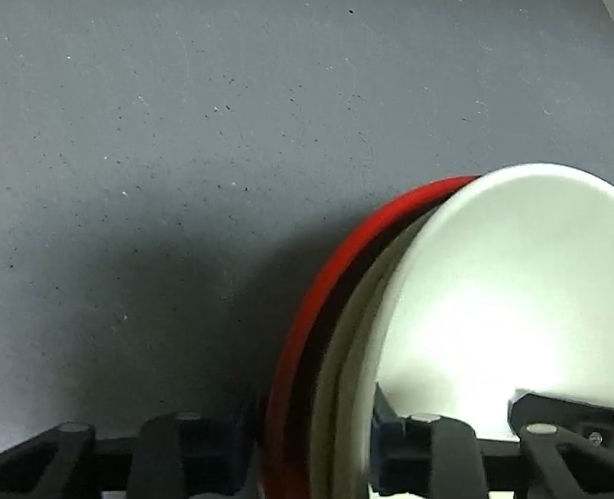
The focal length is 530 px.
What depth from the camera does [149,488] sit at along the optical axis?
0.242 ft

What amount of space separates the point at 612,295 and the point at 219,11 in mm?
217

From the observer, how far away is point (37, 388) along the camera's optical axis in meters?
0.167

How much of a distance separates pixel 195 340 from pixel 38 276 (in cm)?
6.5

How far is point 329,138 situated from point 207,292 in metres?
0.091

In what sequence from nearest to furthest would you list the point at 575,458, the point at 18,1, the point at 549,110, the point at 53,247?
the point at 575,458, the point at 53,247, the point at 18,1, the point at 549,110

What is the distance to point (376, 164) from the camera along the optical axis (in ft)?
0.797

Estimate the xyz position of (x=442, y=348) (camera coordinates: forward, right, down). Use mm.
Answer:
(195, 52, 38)

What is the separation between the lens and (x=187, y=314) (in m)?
0.194

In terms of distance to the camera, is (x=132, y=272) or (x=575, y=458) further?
(x=132, y=272)

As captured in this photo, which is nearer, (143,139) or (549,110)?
(143,139)

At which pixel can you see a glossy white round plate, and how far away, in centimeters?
(550, 291), 18.3 centimeters

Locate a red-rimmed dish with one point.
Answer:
(308,306)

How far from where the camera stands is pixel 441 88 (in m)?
0.273

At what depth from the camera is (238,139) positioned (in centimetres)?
22.3

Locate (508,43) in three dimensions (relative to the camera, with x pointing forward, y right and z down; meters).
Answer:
(0.309, 0.130, -0.135)

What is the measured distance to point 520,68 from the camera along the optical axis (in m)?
0.305

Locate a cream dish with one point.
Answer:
[351, 320]

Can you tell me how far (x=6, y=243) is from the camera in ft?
0.583

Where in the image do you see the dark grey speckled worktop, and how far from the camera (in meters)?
(172, 78), 0.221 meters
